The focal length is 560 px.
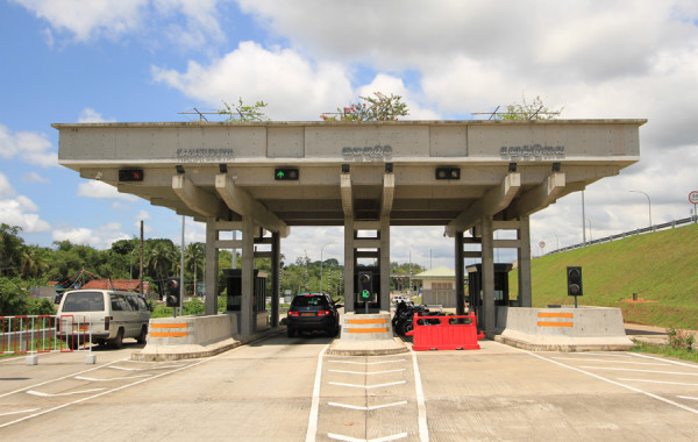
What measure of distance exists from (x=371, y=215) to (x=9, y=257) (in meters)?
57.9

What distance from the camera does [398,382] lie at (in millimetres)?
10695

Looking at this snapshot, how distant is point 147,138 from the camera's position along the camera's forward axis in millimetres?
19125

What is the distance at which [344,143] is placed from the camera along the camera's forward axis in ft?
62.5

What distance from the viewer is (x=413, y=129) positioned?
1900 cm

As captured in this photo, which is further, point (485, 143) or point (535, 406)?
point (485, 143)

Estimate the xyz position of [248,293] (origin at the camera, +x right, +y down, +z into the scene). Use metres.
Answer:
(-3.91, 2.82, 21.88)

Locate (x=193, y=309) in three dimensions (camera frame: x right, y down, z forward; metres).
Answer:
(-13.38, 7.67, 48.56)

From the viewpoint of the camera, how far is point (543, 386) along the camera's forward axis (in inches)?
380

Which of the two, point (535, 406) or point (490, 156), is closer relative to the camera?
point (535, 406)

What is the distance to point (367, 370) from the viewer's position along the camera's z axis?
1254 cm

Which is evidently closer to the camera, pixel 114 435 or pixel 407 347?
pixel 114 435

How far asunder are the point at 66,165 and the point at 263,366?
35.4 feet

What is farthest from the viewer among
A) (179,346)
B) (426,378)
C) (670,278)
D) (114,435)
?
(670,278)

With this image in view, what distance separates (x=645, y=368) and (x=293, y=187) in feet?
44.3

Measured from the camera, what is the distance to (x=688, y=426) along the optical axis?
6871 mm

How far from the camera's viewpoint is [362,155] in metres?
19.0

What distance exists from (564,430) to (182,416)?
16.8 ft

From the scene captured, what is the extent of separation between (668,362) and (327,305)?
12685mm

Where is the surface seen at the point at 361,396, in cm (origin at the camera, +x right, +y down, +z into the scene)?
(20, 290, 934)

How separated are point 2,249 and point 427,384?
72.3m

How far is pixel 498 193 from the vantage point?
20109mm

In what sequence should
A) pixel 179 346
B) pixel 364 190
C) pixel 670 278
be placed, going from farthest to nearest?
1. pixel 670 278
2. pixel 364 190
3. pixel 179 346
